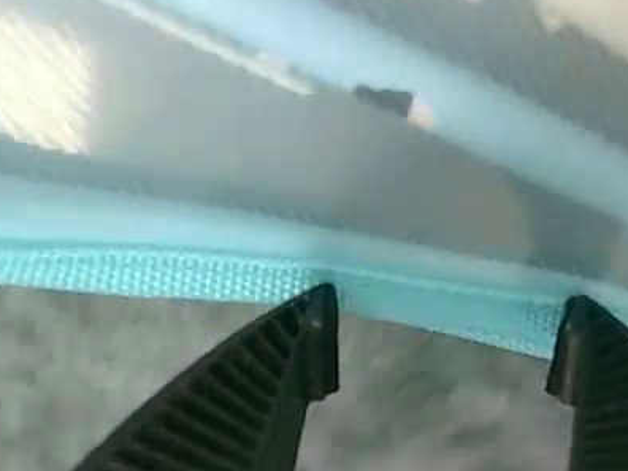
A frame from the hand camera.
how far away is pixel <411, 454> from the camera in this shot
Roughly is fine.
Approximately 15 centimetres
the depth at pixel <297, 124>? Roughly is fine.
Approximately 12 centimetres
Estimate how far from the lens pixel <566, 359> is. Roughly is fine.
Approximately 11 centimetres
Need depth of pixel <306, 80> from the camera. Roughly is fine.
Approximately 12 centimetres
